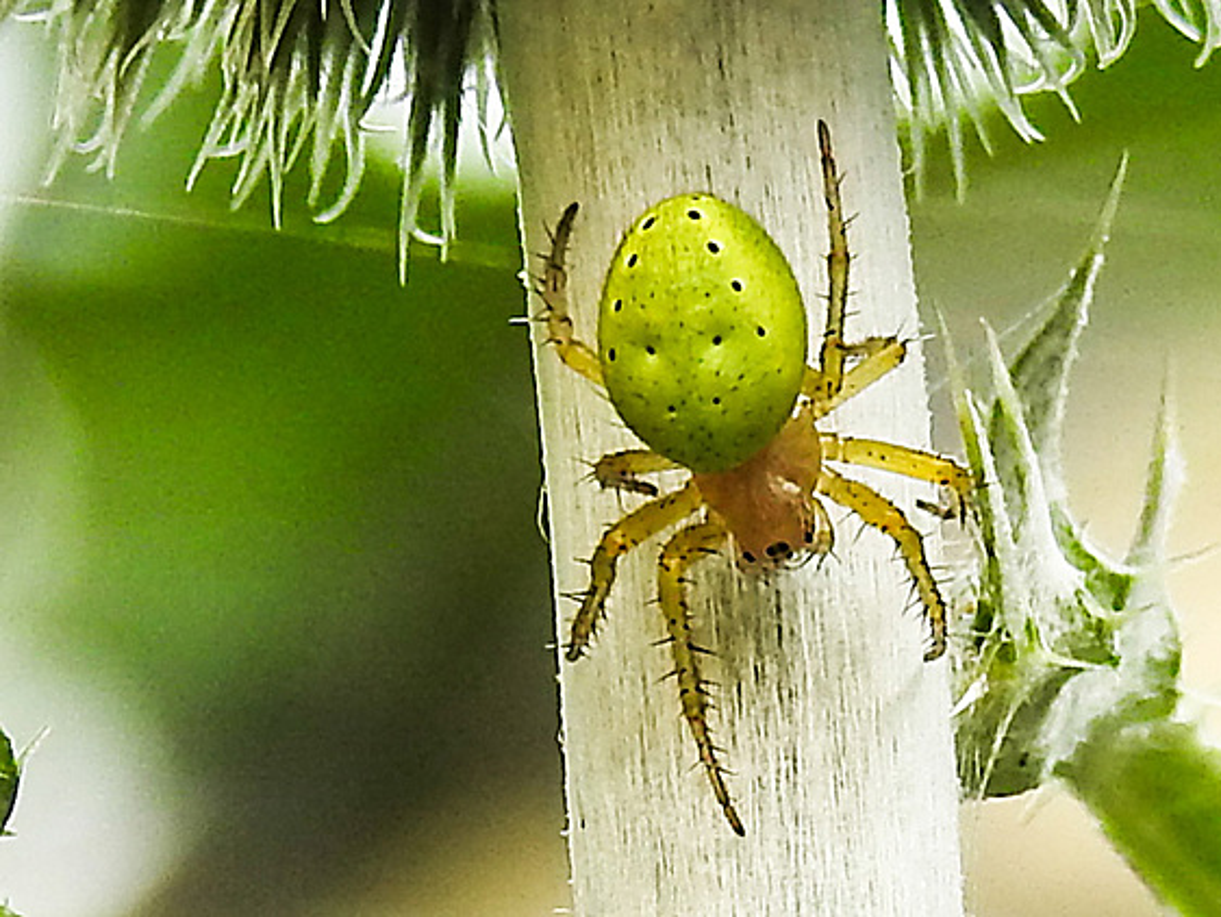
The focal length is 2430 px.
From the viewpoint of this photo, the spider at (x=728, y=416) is four centimetres away.
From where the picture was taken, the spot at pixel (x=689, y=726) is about four centimetres away.
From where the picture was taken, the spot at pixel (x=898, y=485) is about five centimetres away.
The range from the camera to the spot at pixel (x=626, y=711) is four centimetres.
